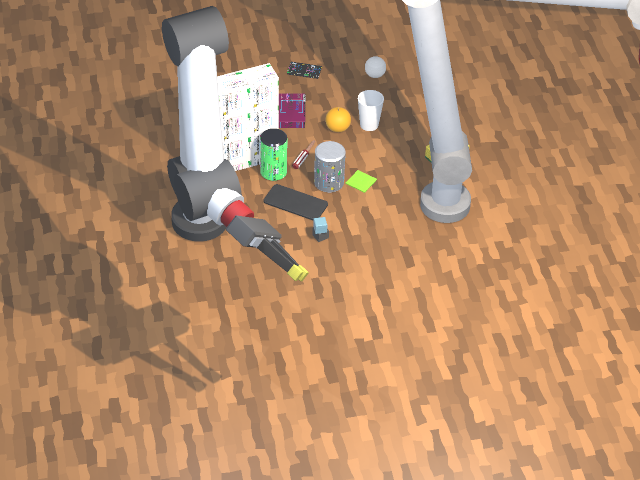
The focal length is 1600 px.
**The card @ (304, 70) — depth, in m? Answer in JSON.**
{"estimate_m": 4.25}

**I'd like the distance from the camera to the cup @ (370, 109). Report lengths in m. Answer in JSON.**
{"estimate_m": 4.02}

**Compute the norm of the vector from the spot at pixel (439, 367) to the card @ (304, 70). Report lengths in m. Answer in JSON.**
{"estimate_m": 1.06}

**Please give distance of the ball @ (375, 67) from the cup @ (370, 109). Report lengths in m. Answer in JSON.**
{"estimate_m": 0.21}

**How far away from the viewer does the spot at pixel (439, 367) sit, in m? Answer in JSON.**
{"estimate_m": 3.54}

